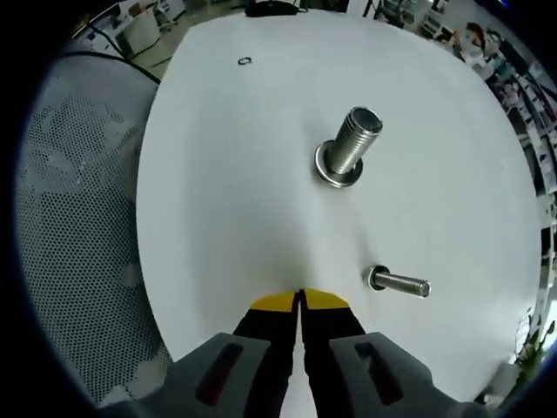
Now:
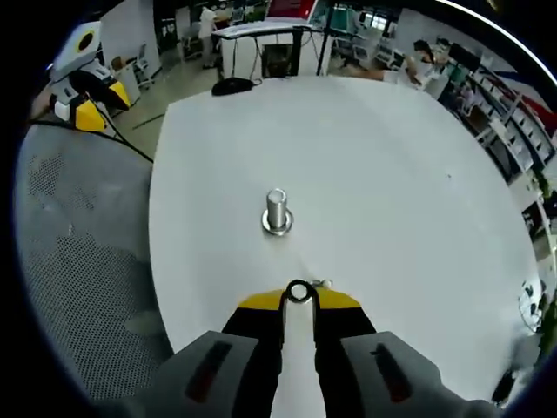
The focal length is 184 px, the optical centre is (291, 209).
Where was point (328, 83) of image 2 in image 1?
[385, 28]
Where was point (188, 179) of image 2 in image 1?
[204, 96]
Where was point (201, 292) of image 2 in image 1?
[204, 262]
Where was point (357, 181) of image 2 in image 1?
[429, 138]
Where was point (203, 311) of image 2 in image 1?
[205, 291]
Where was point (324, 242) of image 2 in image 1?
[392, 208]
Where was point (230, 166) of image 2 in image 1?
[266, 83]
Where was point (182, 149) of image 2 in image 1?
[201, 64]
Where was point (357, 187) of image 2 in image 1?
[429, 145]
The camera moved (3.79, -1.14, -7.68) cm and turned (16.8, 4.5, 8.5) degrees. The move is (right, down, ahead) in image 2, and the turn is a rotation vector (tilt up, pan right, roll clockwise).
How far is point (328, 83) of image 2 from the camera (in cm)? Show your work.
Same point in image 1: (385, 28)
Lens distortion: too large to triangulate
Depth by eye ≈ 46.8 cm
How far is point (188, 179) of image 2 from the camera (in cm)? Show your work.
Same point in image 1: (204, 96)
Lens distortion: too large to triangulate
Depth by eye ≈ 25.2 cm
